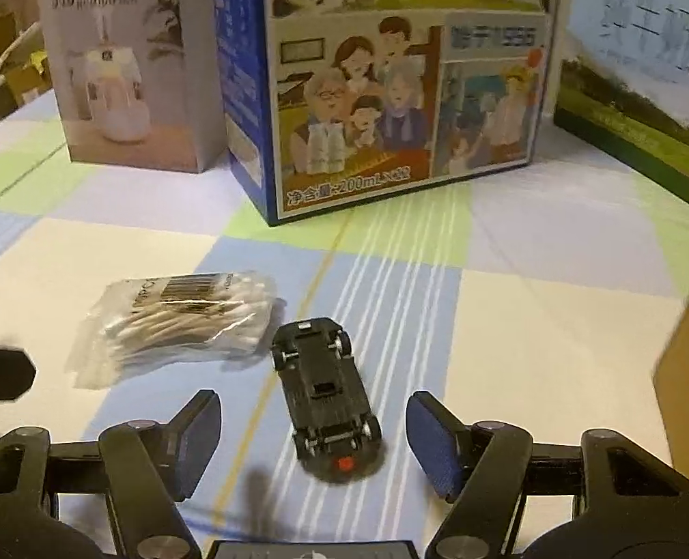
Depth estimate for the point at (x=119, y=312), please. In cm, please. Write numbers in words.

Twenty-three centimetres.

What's the as-the-crow-flies distance from the point at (x=252, y=365) to the point at (x=306, y=20), in cm? Write numbers in words.

Eighteen centimetres.

Quick one: depth of the point at (x=306, y=20), in cm? Write numbers in words.

Twenty-four centimetres.

